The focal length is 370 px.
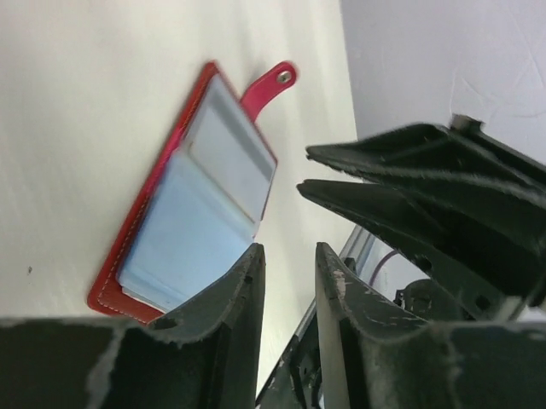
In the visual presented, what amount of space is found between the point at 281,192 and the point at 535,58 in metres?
0.432

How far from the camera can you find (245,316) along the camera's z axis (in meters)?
0.086

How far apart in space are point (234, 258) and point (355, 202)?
0.082 meters

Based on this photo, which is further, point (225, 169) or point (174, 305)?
point (225, 169)

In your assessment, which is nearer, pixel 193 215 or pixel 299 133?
pixel 193 215

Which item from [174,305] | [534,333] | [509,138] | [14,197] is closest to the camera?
[534,333]

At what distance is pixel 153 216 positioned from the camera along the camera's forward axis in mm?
175

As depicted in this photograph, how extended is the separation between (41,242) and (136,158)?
57mm

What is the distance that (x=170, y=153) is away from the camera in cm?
19.3

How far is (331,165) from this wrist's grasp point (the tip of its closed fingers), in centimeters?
6.0

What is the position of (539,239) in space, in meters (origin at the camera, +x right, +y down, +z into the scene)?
(0.112, 0.015, 0.147)

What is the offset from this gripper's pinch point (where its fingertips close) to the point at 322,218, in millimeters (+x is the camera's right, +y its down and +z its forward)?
(47, -4, 249)

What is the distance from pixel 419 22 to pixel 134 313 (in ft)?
1.794

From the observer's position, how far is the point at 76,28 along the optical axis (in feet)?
0.500

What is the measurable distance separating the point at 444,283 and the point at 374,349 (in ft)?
0.540

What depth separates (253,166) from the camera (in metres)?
0.255

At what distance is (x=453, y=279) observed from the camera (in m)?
0.182

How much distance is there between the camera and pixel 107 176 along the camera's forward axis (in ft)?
0.538

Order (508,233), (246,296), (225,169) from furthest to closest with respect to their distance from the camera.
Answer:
(225,169) > (508,233) > (246,296)

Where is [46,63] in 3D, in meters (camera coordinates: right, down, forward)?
(-0.084, -0.053, 0.142)

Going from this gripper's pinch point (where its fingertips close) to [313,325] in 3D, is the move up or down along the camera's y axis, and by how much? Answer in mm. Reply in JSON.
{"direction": "down", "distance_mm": 100}

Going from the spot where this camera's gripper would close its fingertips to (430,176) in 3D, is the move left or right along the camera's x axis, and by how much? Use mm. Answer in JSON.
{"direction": "right", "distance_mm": 67}

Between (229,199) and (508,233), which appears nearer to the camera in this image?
(508,233)

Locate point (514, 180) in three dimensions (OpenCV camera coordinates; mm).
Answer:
(105, -11, 154)

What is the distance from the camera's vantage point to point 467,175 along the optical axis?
0.164 m

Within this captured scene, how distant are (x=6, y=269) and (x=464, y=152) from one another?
0.641 ft

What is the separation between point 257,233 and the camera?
263 mm
